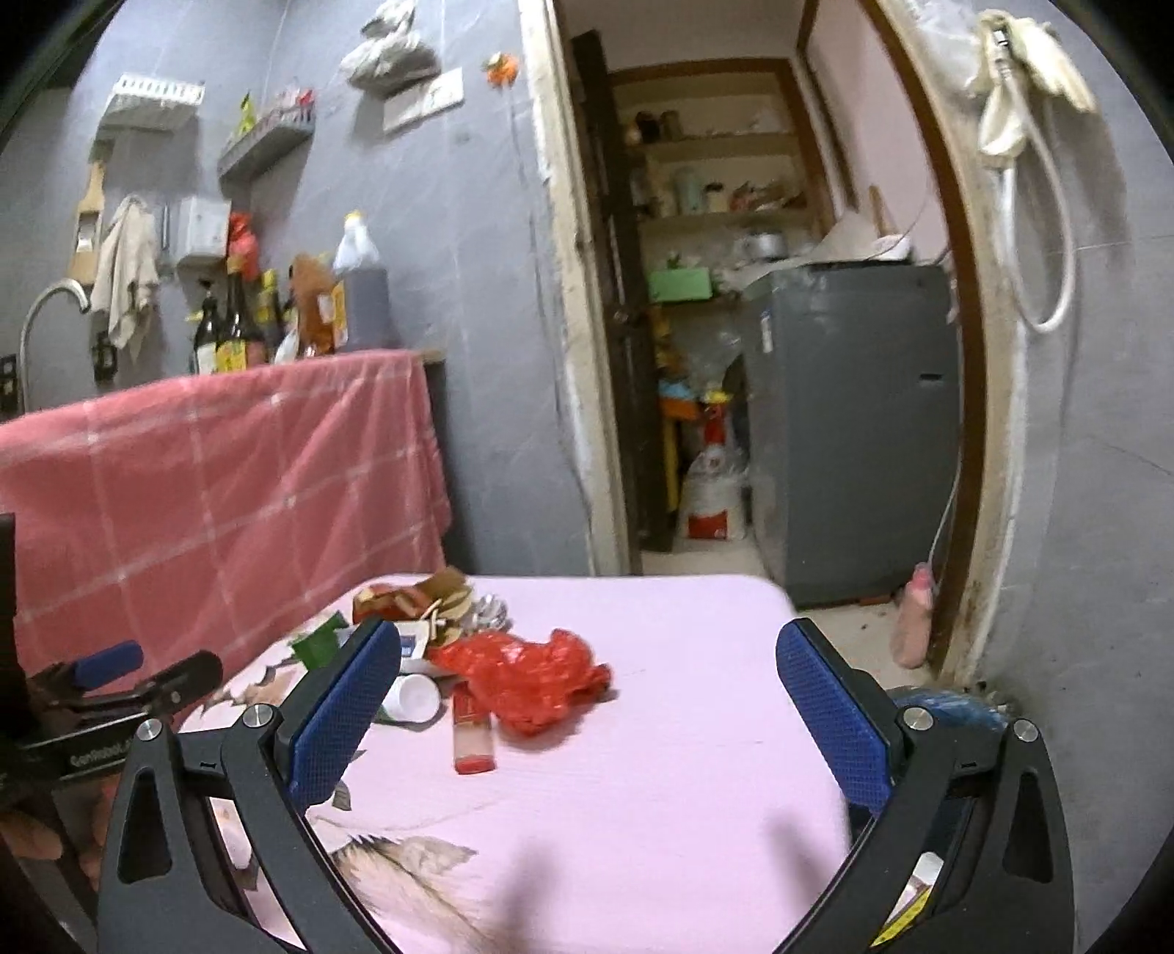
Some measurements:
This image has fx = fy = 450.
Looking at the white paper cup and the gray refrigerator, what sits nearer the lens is the white paper cup.
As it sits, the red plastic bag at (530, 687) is 6 centimeters tall.
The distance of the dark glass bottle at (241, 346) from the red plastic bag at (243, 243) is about 34 centimeters.
